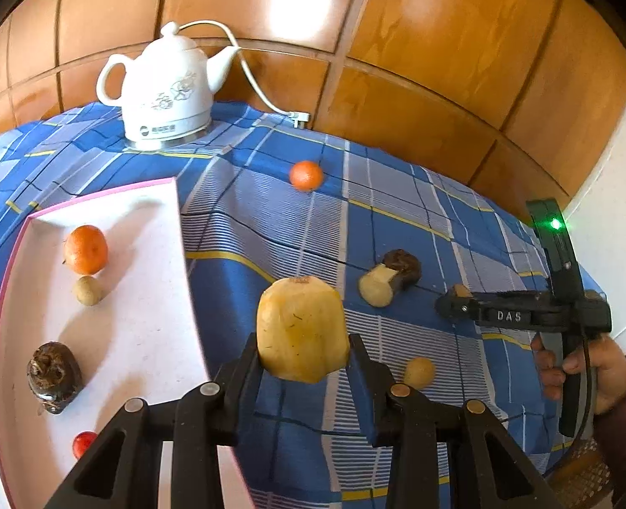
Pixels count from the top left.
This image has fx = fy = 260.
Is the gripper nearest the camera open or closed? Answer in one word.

open

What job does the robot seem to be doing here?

moving produce onto a tray

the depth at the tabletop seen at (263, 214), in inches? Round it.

10 inches

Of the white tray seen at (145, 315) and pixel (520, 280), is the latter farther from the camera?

yes

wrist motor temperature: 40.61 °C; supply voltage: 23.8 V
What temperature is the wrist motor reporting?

40.61 °C

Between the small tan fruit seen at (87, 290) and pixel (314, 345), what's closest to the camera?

pixel (314, 345)

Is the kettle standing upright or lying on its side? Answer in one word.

upright

